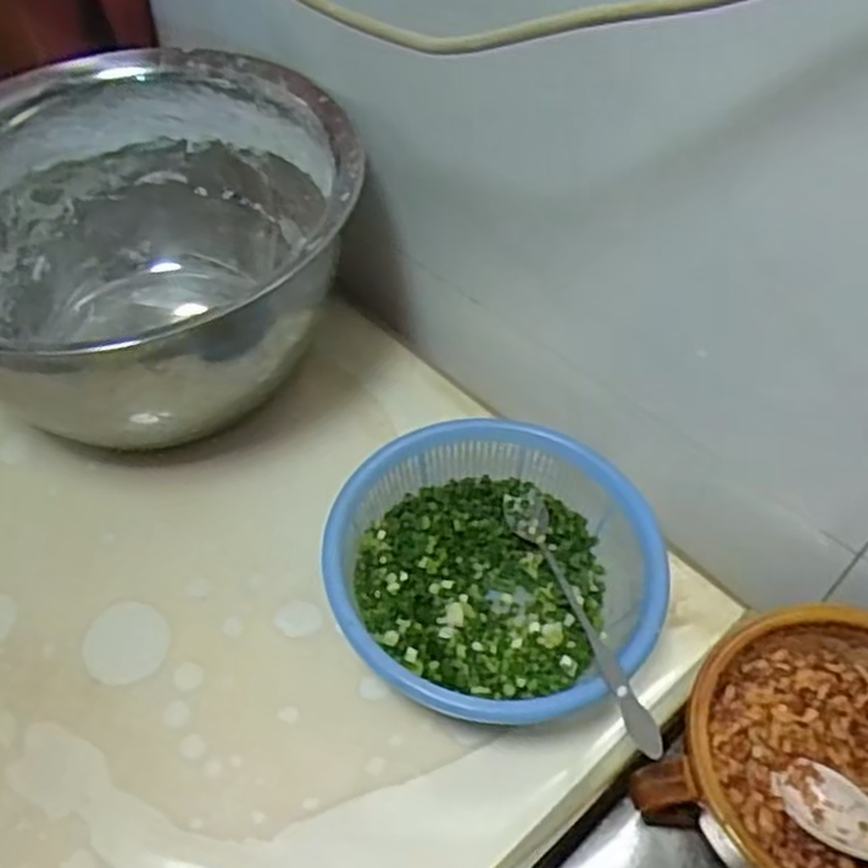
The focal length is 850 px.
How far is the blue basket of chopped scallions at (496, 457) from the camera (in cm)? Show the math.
Opposite edges: (320, 571), (669, 571)
True size parallel to the image plane ~ 19.9 cm
Size in pixels = 669 - 320 = 349 px
Depth = focal length * true size / size in pixels = 850 * 19.9 / 349 = 48.5 cm
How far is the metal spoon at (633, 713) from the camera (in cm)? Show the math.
Opposite edges: (516, 494), (650, 759)
True size parallel to the image plane ~ 16.0 cm
Size in pixels = sqrt((650 - 516)**2 + (759 - 494)**2) = 297 px
Depth = focal length * true size / size in pixels = 850 * 16.0 / 297 = 45.8 cm
